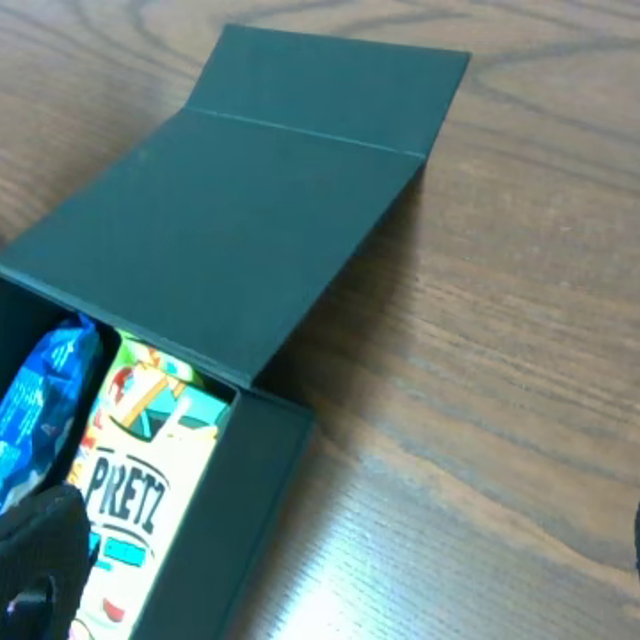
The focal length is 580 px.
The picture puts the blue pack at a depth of 34.6 centimeters.
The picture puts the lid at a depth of 32.1 centimeters.
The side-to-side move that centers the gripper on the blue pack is 19.8 centimeters left.
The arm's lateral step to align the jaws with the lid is 9.0 centimeters left.
